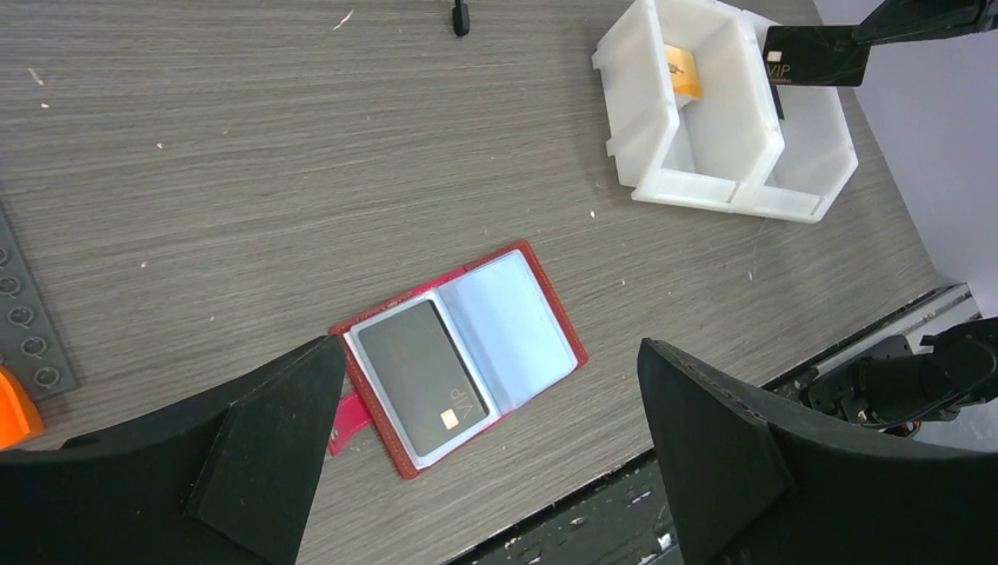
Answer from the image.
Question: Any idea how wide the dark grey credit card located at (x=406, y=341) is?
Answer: 5.2 cm

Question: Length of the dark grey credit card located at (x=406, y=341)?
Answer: 8.4 cm

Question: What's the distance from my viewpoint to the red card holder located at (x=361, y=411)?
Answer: 30.3 cm

